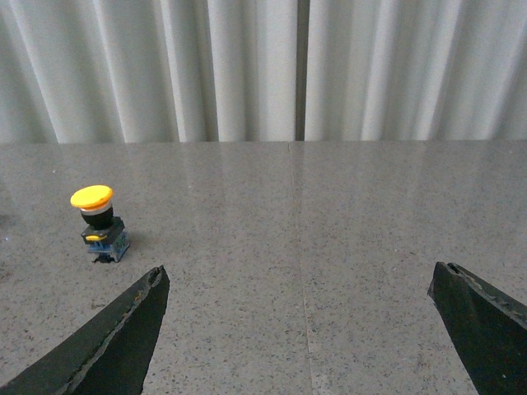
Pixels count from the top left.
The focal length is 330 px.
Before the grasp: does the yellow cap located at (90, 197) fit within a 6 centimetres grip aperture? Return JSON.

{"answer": true}

